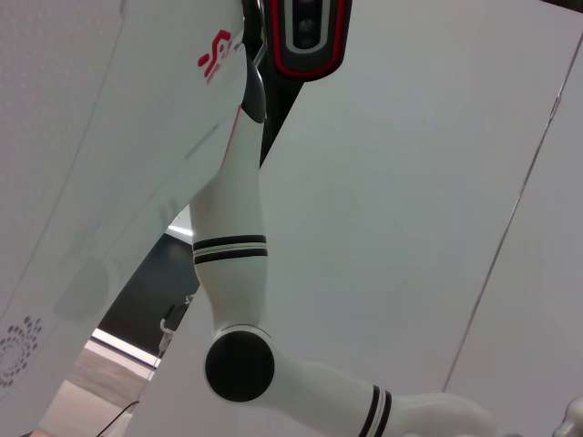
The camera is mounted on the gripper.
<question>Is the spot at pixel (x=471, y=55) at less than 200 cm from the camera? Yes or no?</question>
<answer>Yes</answer>
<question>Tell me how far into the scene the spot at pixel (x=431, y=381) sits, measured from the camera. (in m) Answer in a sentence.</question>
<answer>The range from the camera to the spot at pixel (x=431, y=381) is 0.82 m.</answer>
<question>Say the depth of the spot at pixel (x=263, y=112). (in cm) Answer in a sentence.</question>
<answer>From the viewpoint of this photo, the spot at pixel (x=263, y=112) is 54 cm away.</answer>
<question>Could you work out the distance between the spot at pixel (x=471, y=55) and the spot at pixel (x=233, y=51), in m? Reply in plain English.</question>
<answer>Straight-line distance, the spot at pixel (x=471, y=55) to the spot at pixel (x=233, y=51): 0.71 m.</answer>
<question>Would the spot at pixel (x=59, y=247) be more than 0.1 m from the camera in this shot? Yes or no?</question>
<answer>Yes</answer>
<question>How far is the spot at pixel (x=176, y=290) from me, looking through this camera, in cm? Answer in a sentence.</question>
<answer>The range from the camera to the spot at pixel (x=176, y=290) is 397 cm.</answer>
